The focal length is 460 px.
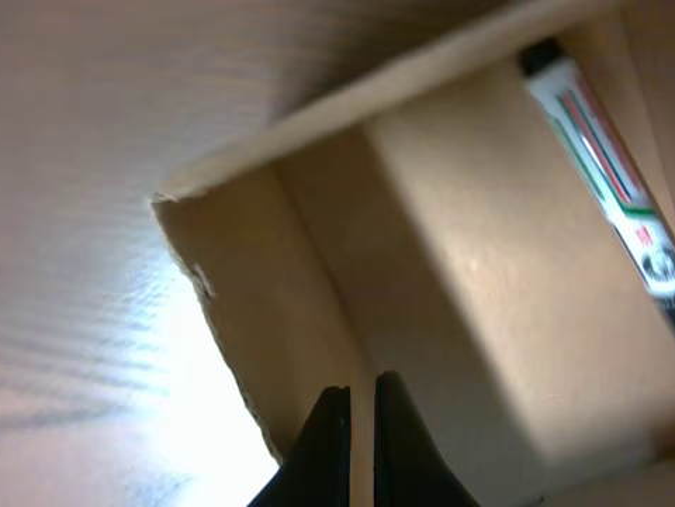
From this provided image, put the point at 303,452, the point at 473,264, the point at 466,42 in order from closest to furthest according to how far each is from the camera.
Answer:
the point at 303,452, the point at 466,42, the point at 473,264

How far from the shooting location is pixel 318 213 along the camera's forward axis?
17.3 cm

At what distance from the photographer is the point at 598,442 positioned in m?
0.197

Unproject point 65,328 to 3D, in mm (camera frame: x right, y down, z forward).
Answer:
(-111, 31, 187)

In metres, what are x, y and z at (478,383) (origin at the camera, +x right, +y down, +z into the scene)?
(0.060, 0.055, 0.191)

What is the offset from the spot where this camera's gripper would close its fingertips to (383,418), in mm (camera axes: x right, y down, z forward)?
(6, -6, -17)

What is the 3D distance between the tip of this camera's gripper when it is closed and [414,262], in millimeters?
93

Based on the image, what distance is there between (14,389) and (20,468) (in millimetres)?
40

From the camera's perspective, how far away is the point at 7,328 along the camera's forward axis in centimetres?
18.7

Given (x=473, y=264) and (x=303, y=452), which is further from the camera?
(x=473, y=264)

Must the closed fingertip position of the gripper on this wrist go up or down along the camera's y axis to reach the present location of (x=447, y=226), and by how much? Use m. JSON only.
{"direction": "up", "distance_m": 0.045}

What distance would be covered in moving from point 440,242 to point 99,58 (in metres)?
0.140

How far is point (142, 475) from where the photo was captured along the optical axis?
20.4 cm

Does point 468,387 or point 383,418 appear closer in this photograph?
point 383,418

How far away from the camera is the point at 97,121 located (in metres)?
0.166

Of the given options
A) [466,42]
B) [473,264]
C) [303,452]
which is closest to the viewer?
[303,452]

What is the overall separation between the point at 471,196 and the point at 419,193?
0.065ft

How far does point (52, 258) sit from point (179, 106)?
0.079m

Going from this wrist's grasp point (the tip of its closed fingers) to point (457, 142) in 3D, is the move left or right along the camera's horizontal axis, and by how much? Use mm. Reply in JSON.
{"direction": "right", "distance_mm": 43}

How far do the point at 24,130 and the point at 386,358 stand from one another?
162mm

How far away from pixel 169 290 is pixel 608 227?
173mm

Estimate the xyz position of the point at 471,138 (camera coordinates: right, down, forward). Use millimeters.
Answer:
(49, -42, 166)

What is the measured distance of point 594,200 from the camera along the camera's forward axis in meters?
0.171

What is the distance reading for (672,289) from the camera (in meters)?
0.175

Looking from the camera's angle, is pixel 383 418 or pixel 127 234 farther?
pixel 127 234

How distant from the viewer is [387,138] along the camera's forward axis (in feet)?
0.545

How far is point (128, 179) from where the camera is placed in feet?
0.561
